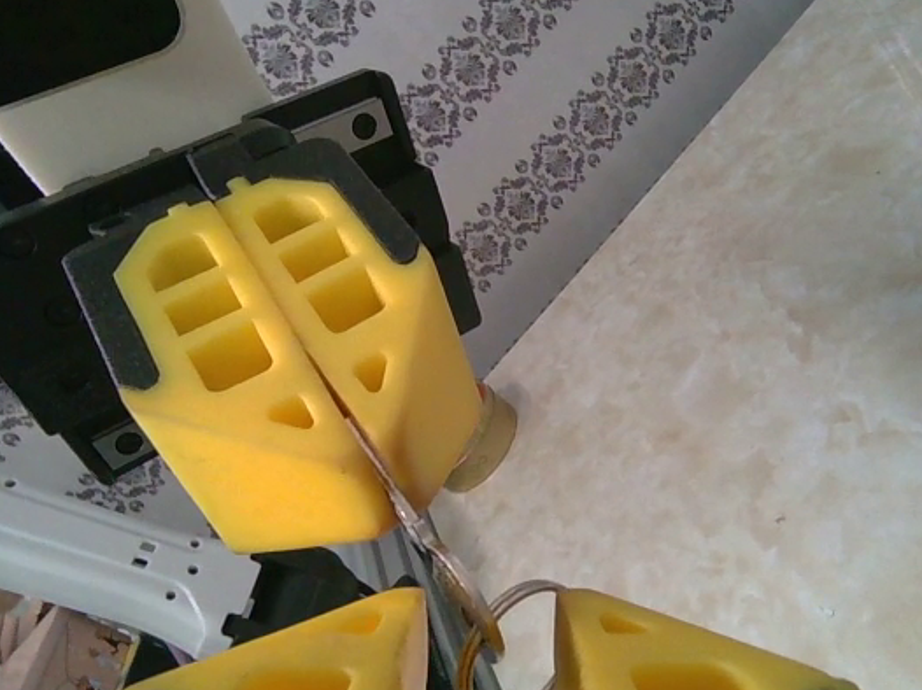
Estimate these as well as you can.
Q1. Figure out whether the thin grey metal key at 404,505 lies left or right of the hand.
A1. left

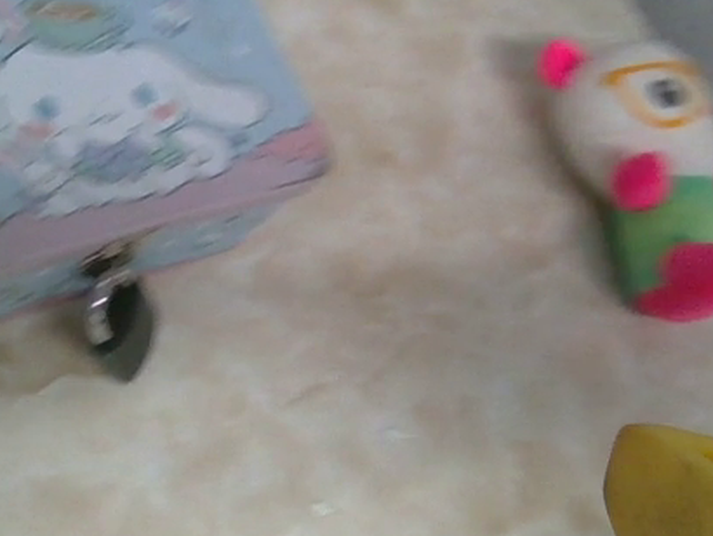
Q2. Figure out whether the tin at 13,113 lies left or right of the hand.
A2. left

